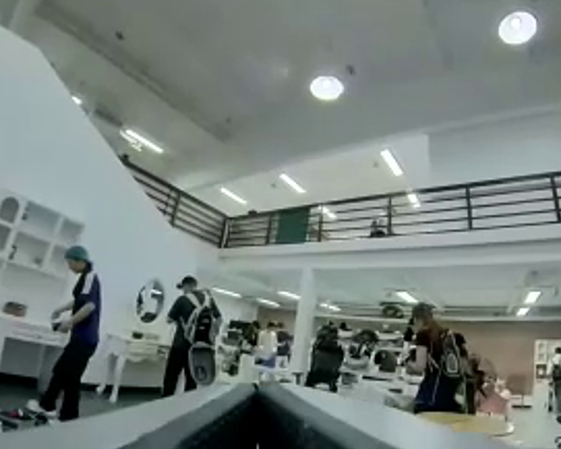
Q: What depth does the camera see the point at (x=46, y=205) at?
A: 10.5 feet.
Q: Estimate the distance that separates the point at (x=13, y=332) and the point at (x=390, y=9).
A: 19.5 feet.
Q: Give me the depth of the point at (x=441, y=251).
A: 14.3 feet.
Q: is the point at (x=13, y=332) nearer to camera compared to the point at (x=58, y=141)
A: Yes.
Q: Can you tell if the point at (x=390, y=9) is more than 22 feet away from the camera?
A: No.
